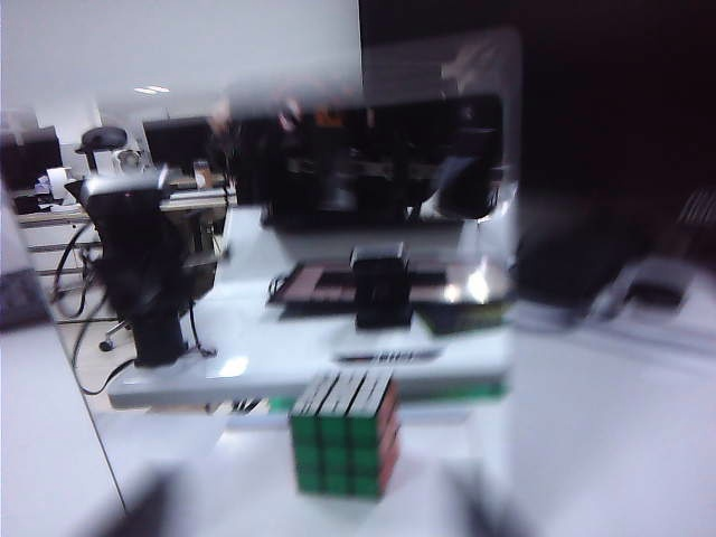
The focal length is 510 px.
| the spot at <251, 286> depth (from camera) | 53.7 cm |
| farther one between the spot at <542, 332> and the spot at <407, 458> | the spot at <542, 332> |
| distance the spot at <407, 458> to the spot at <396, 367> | 8.5 cm |
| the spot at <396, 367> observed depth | 40.0 cm |
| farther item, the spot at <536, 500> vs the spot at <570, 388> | the spot at <570, 388> |
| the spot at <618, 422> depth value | 33.4 cm |
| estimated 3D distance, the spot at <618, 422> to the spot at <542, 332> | 9.3 cm |
